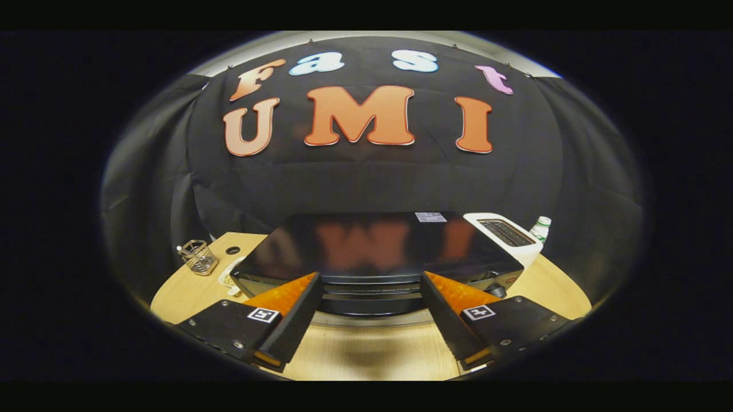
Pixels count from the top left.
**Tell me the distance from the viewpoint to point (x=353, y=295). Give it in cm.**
approx. 17.6 centimeters

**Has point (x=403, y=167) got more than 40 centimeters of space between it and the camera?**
yes

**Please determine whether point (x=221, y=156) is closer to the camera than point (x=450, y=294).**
no

